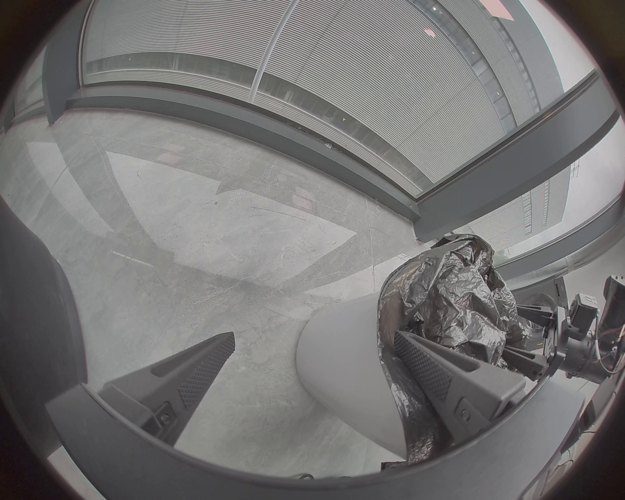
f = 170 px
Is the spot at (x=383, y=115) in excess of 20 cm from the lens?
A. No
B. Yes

B

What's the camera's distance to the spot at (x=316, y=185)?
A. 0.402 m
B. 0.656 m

A

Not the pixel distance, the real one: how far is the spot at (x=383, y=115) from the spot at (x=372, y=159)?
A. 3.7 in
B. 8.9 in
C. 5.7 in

C

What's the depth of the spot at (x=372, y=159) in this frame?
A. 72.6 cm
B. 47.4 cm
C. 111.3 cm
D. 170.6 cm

B

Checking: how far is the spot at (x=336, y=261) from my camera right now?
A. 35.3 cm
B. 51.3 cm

A

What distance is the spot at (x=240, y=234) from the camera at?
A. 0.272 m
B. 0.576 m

A

